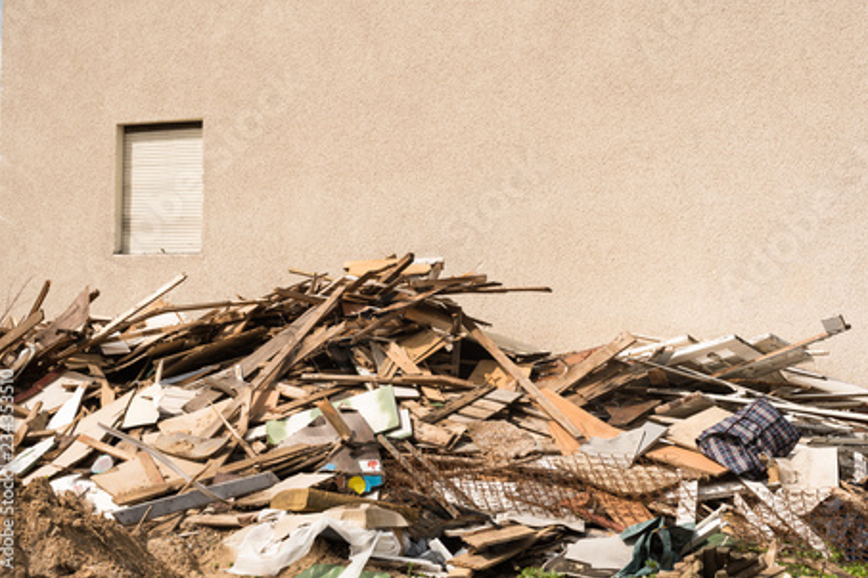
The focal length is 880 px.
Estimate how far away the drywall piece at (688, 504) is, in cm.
611.7
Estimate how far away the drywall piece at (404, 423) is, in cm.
674.0
